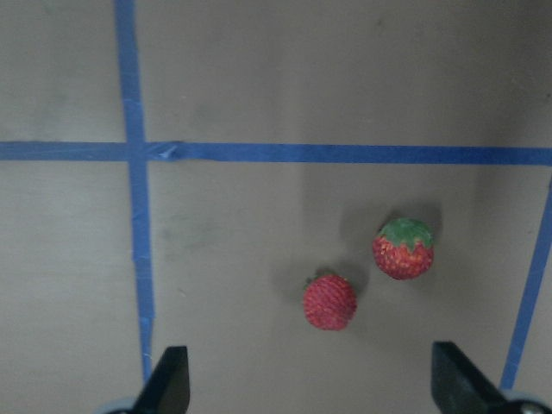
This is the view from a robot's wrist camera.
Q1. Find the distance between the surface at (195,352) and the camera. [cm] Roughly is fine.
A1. approx. 25 cm

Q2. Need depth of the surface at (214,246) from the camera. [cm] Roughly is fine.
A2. approx. 23 cm

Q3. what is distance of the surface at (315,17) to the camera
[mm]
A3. approx. 196 mm

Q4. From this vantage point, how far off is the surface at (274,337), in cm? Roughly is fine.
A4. approx. 25 cm

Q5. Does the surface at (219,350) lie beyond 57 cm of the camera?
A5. no

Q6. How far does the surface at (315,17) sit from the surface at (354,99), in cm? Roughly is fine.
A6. approx. 4 cm

